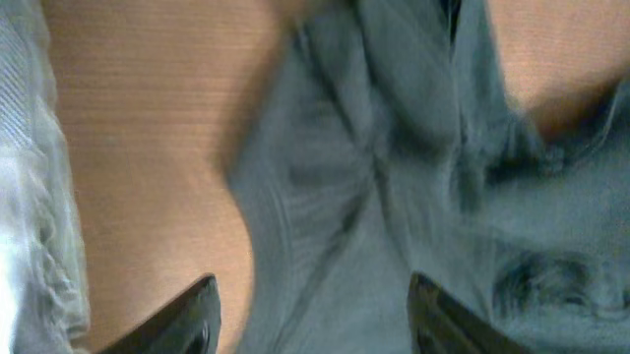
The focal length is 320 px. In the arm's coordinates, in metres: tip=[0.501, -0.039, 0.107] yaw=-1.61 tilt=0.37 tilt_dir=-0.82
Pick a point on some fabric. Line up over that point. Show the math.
Fabric: pixel (401, 178)
Spot straight below the gripper: (268, 195)
Error right in the picture ≈ 0.096 m
Error up in the picture ≈ 0.007 m
Picture right, in the arm's axes = (cos(yaw), sin(yaw)) = (cos(-1.61), sin(-1.61)) = (-0.039, -0.999)
Picture up, in the arm's axes = (-sin(yaw), cos(yaw)) = (0.999, -0.039)
Move = error right × picture right + error up × picture up = 0.096 × (-0.039, -0.999) + 0.007 × (0.999, -0.039) = (0.003, -0.096) m
Goal = tip + move = (0.501, -0.039) + (0.003, -0.096) = (0.504, -0.135) m
Length of the move = √(0.003² + (-0.096)²) = 0.096 m
Lined up before the move (within 0.02 m)? 0.096 ≥ 0.02, so no
